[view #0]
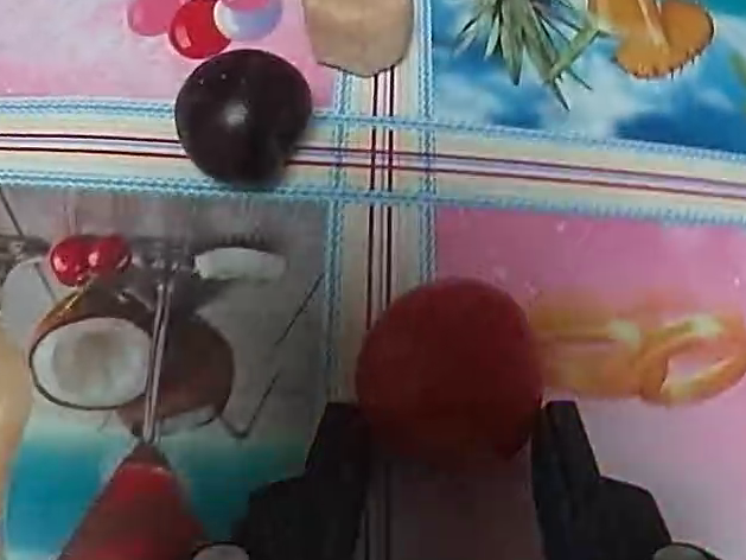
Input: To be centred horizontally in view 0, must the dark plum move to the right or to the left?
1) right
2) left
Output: 1) right
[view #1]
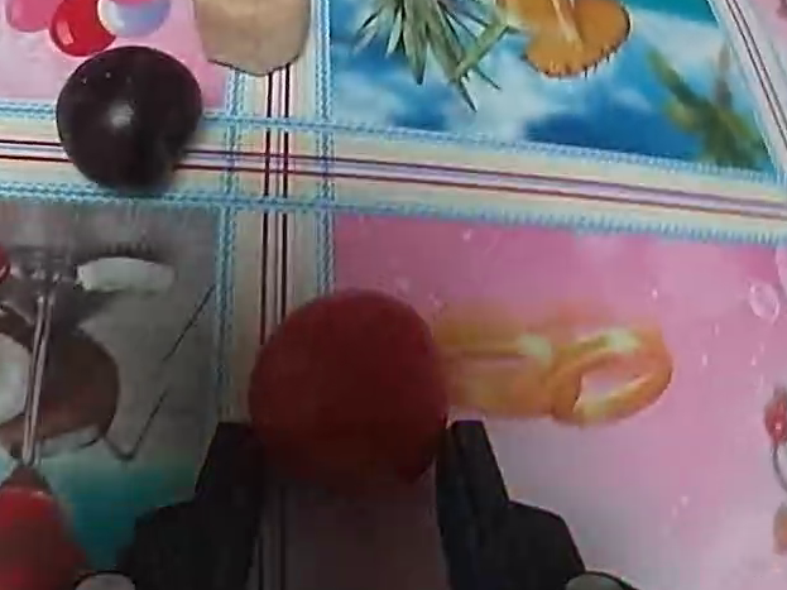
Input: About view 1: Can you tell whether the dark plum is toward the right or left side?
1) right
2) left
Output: 2) left
